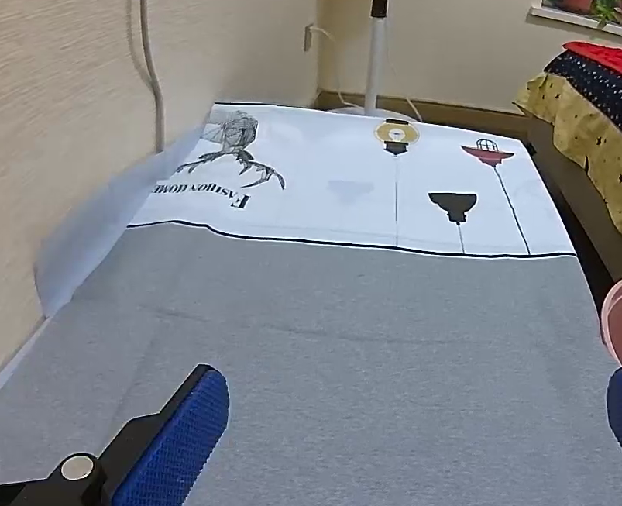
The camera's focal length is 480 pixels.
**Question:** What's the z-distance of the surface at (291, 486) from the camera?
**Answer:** Roughly 254 millimeters.

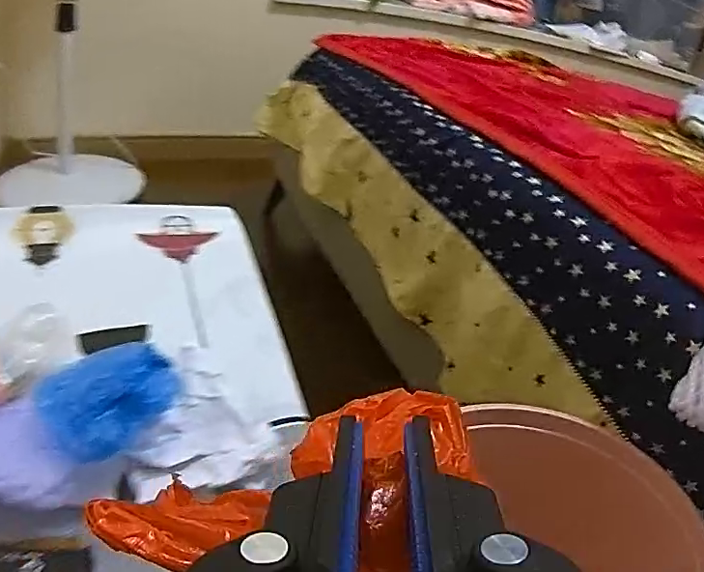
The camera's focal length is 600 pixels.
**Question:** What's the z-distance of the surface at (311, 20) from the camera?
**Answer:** Roughly 1543 millimeters.

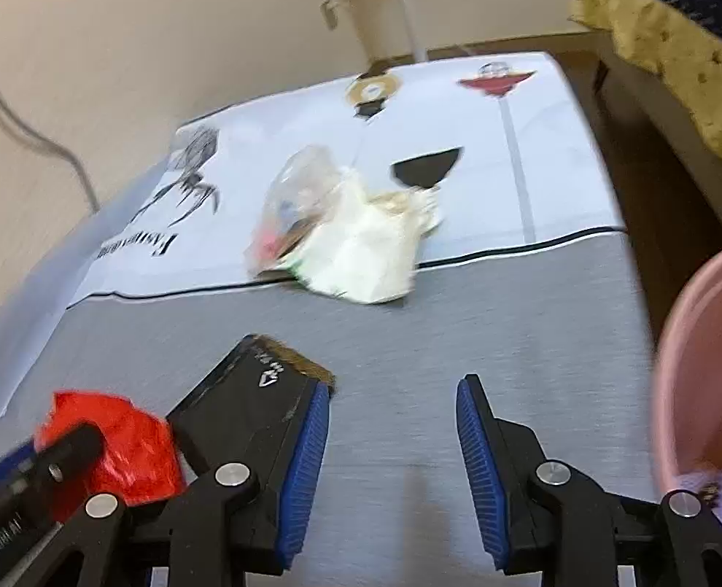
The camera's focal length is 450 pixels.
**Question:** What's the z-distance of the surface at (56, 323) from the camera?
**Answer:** Roughly 364 millimeters.

